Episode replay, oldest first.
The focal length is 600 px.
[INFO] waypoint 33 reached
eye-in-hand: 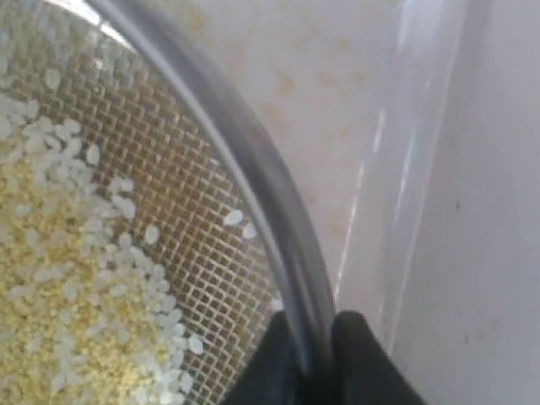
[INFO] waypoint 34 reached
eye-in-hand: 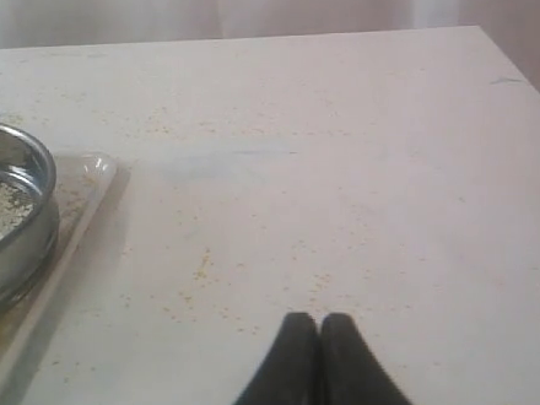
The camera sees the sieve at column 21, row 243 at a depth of 34.3 cm.
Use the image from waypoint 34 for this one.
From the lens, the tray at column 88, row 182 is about 46.9 cm away.
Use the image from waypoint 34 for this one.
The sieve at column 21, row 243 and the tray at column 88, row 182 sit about 13.2 cm from each other.
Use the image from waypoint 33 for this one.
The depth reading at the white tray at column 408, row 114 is 16.7 cm.
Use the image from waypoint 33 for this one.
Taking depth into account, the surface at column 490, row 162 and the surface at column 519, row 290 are 3.7 cm apart.
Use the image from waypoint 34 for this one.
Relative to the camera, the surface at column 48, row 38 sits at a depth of 75.5 cm.
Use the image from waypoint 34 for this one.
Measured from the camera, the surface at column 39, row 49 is 71.0 cm away.
